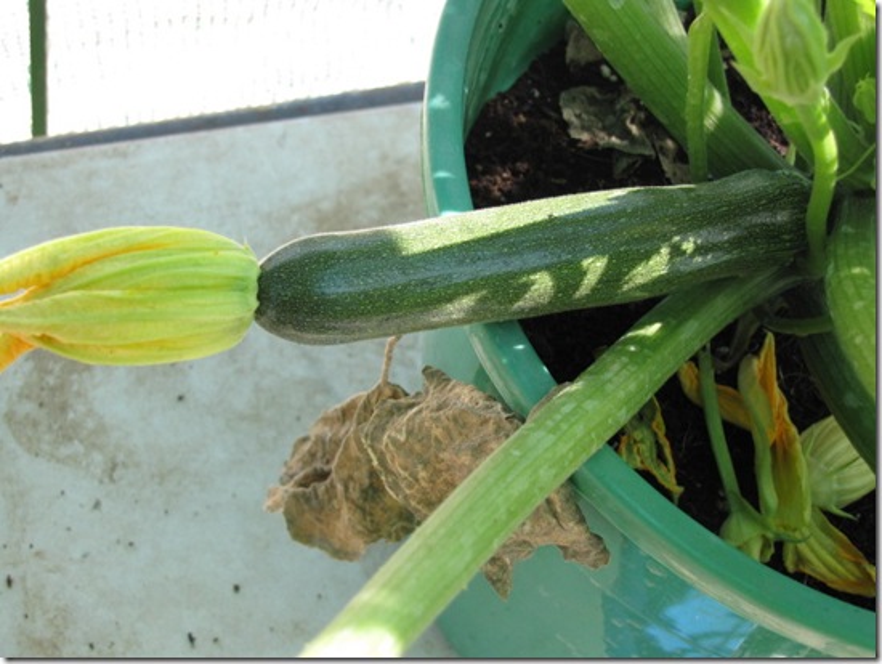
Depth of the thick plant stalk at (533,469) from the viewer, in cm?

about 60.4 cm

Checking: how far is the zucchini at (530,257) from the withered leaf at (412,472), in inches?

about 4.2 in

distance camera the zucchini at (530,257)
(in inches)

about 25.6 in

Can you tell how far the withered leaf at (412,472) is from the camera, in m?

about 0.698 m

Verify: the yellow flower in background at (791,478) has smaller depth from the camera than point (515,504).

no

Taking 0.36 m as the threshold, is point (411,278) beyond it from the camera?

yes

